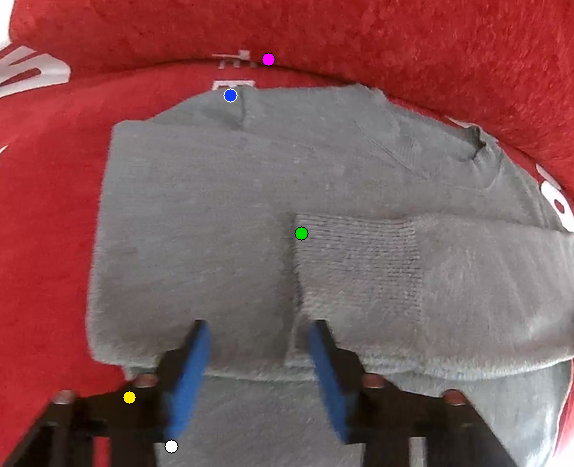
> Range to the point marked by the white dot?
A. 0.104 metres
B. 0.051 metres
A
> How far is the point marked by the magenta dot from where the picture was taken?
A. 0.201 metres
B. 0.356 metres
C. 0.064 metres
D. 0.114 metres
A
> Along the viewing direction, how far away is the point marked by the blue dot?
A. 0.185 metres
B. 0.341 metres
A
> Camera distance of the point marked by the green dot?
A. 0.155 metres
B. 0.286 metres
A
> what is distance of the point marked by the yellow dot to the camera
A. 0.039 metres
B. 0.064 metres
B
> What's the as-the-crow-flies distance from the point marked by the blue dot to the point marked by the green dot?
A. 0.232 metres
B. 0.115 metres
B
